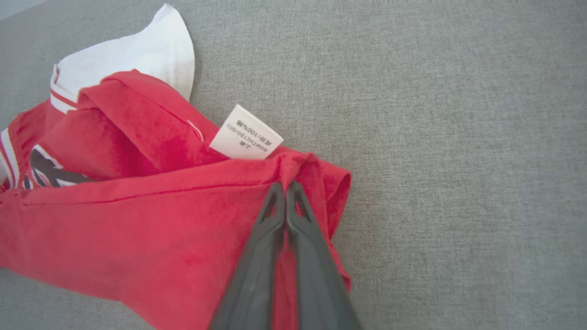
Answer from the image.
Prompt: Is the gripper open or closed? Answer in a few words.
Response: Closed, fingertips together

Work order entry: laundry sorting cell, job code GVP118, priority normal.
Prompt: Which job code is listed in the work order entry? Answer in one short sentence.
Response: The job code listed is GVP118.

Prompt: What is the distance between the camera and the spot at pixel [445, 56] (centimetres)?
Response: The spot at pixel [445, 56] sits about 13.7 centimeters away.

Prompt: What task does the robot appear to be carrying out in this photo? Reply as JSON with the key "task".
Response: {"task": "handling or folding a garment"}

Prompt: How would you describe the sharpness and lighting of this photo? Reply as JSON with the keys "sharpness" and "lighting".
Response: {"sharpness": "slightly soft", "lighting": "fairly even"}

